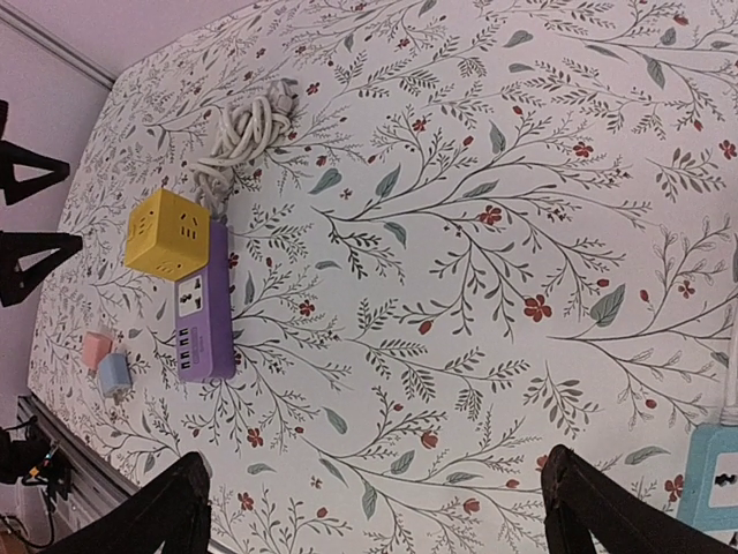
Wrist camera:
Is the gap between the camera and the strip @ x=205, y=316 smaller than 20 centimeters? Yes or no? no
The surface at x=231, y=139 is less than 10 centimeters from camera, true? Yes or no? no
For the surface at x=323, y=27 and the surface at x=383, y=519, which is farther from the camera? the surface at x=323, y=27
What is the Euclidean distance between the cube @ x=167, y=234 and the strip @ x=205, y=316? 7.9 centimeters
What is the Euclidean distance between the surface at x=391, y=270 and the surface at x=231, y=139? 20.7 centimeters
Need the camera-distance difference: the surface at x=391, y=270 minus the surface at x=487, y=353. 4.4 centimeters
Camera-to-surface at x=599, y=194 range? 24.7 centimeters
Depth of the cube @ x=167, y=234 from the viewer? 29.8 centimeters
